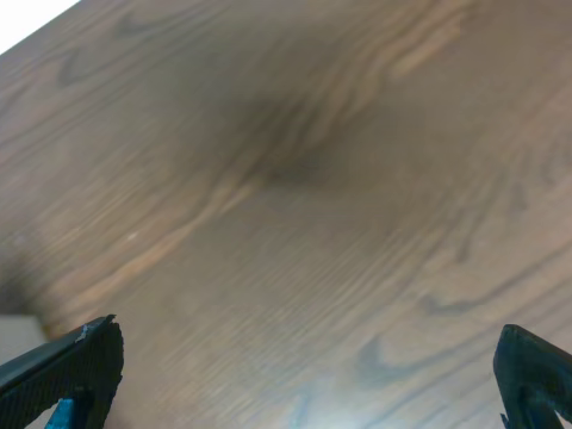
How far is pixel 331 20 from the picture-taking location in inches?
17.01

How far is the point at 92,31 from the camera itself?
478 millimetres

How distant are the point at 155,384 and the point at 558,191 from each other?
41.0cm

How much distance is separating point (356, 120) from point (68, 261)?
1.072 ft

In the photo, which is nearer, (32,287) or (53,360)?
(53,360)

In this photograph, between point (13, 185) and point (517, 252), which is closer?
point (517, 252)

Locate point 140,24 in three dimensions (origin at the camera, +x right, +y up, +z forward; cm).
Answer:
(-17.5, 22.9, 47.1)

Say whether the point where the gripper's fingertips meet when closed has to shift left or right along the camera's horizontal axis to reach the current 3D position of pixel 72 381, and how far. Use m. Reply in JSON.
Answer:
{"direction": "left", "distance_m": 0.047}

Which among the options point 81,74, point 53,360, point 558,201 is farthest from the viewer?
point 81,74

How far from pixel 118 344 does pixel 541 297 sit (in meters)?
0.349

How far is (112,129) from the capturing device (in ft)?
1.429

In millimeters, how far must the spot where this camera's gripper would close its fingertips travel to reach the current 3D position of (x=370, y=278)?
266

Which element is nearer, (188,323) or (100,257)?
(188,323)

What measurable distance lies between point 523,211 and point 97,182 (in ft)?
1.404

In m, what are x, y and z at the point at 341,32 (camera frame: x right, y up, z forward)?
(0.062, 0.202, 0.426)

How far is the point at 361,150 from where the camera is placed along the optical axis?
1.260 ft

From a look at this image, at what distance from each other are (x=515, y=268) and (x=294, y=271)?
19.7 centimetres

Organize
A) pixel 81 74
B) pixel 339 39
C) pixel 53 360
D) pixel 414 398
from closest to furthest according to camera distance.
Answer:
pixel 53 360
pixel 414 398
pixel 339 39
pixel 81 74

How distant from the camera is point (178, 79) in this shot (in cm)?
44.1

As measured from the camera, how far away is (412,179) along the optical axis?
0.369m

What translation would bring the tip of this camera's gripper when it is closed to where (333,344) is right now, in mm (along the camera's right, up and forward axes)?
(38, -81, 245)

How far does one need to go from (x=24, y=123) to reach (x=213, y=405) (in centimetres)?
38.0

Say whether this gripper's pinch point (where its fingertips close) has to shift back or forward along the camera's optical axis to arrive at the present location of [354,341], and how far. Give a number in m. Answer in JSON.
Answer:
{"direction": "forward", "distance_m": 0.243}

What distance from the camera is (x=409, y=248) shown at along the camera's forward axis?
35.2 centimetres

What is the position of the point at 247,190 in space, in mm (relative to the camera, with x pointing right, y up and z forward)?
(-38, 24, 392)

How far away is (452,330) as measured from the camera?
32.8cm

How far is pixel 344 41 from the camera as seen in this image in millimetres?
422
